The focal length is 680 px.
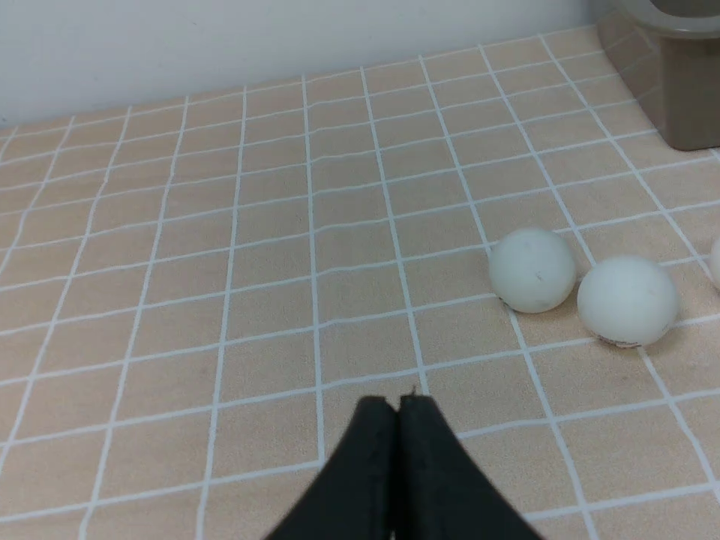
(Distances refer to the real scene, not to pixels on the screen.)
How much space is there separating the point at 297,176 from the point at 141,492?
0.741 ft

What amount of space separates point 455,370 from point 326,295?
8.4 centimetres

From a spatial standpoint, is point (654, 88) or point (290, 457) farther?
point (654, 88)

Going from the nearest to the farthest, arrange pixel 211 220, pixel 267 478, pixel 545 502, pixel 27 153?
pixel 545 502 < pixel 267 478 < pixel 211 220 < pixel 27 153

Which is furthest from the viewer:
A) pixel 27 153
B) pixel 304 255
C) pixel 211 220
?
pixel 27 153

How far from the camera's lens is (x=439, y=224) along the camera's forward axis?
38.0 cm

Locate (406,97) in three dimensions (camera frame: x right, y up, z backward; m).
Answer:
(0.034, 0.127, -0.496)

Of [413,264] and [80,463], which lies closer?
[80,463]

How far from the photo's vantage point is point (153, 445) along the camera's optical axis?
0.29 m

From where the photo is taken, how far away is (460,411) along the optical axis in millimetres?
283

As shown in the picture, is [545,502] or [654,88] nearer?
[545,502]

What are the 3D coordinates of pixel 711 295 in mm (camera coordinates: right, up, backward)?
(163, -12, -310)

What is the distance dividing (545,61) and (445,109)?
0.09 metres

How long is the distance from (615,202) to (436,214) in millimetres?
98

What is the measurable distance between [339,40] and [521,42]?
14.4 cm

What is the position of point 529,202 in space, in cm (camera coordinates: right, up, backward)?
(9.6, 3.8, -38.1)

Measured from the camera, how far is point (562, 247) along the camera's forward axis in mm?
305

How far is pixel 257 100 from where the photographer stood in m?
0.53

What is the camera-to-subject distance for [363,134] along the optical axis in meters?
0.47

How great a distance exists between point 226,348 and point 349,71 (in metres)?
0.29

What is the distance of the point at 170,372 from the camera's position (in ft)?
1.07

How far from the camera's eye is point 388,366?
1.009ft

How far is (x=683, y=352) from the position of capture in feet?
0.95
